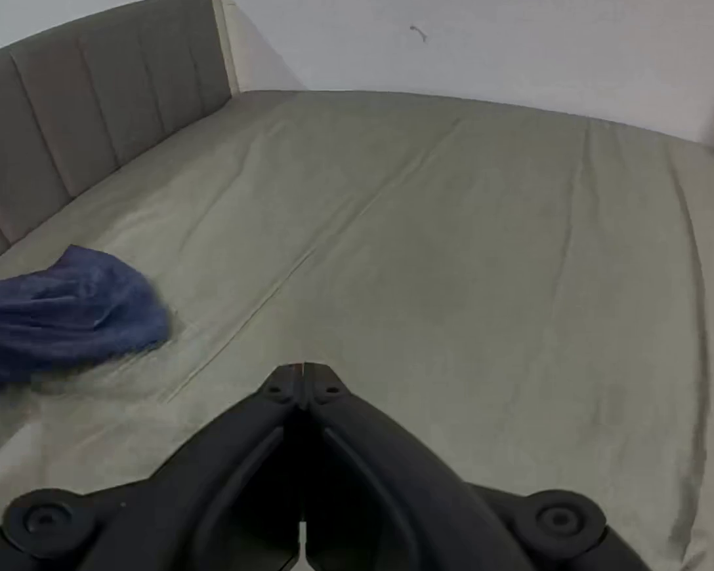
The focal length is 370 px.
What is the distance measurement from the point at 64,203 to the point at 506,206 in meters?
0.827

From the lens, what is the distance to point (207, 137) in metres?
0.767

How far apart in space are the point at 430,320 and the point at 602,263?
0.250 meters

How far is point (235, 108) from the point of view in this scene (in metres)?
0.904

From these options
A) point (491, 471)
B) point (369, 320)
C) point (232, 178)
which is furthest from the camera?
point (232, 178)

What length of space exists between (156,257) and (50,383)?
0.745 ft

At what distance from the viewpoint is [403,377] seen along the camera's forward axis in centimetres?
34.1

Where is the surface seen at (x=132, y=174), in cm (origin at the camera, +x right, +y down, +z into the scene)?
(-47.8, -22.5, 66.8)

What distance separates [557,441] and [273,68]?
110.8 cm

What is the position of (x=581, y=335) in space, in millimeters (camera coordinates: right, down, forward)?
(237, 62, 354)

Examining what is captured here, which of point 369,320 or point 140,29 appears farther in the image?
point 140,29

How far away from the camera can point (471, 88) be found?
0.826 meters

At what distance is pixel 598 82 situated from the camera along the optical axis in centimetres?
69.5

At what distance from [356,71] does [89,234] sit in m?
0.777

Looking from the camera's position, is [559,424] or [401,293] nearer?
[559,424]

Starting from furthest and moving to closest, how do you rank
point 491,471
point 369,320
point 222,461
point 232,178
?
1. point 232,178
2. point 369,320
3. point 491,471
4. point 222,461

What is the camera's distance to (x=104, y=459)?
27.0 centimetres

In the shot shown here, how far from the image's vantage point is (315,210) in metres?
0.529

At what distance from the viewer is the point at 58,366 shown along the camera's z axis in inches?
13.19

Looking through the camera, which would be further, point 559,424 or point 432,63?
point 432,63

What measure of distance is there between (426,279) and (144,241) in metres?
0.406

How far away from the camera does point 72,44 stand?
0.479 meters

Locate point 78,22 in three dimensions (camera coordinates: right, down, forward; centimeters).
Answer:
(-56.8, -52.3, 47.7)
